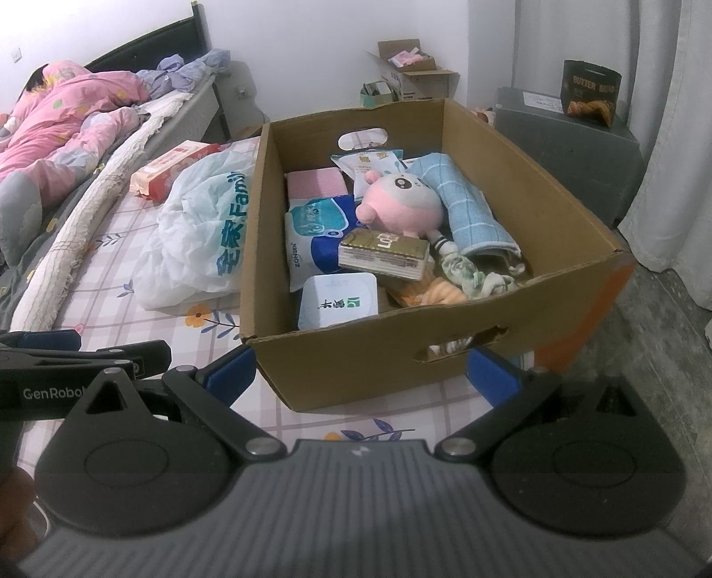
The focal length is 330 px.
- distance between the cardboard box seen at (445, 351) and the pink pack seen at (316, 185): 12.1 in
- the dark paper bag seen at (590, 94) camera range: 29.3 in
- more distant: the orange striped cloth seen at (441, 291) or the cardboard box seen at (445, 351): the orange striped cloth
- 3D distance between the smaller open carton seen at (414, 74) and the green-patterned cloth seen at (467, 274): 61.7 in
- depth excess of the pink pack seen at (316, 185) over the gold-brown pack seen at (385, 254): 7.0 in
- the rolled blue checked towel seen at (467, 209) depth value: 12.9 in
- the pink plush toy seen at (401, 205) z-depth: 13.2 in
